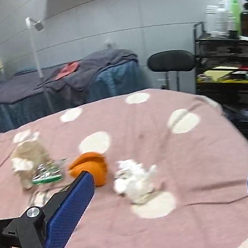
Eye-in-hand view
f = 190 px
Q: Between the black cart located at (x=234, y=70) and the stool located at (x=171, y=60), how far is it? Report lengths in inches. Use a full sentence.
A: The distance separating the stool located at (x=171, y=60) and the black cart located at (x=234, y=70) is roughly 21.3 in.
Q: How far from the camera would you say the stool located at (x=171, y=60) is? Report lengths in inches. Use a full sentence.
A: As far as I can tell, the stool located at (x=171, y=60) is 43.0 in from the camera.
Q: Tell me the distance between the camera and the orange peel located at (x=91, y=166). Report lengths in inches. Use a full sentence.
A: The distance from the camera to the orange peel located at (x=91, y=166) is 12.4 in.
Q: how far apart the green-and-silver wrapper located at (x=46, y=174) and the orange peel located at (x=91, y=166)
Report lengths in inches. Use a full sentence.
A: A string stretched from the green-and-silver wrapper located at (x=46, y=174) to the orange peel located at (x=91, y=166) would measure 3.4 in.
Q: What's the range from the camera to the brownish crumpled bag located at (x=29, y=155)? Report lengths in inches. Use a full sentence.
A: The camera sees the brownish crumpled bag located at (x=29, y=155) at a depth of 14.0 in.
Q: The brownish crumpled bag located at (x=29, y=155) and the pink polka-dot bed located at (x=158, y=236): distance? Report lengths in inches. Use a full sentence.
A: The estimated distance from the pink polka-dot bed located at (x=158, y=236) to the brownish crumpled bag located at (x=29, y=155) is 11.3 in.
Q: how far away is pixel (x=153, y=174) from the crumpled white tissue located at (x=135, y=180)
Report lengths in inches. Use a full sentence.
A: A string stretched from the crumpled white tissue located at (x=135, y=180) to pixel (x=153, y=174) would measure 1.4 in.
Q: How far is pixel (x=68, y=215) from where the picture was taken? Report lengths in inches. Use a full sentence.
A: The scene depth at pixel (x=68, y=215) is 3.4 in.
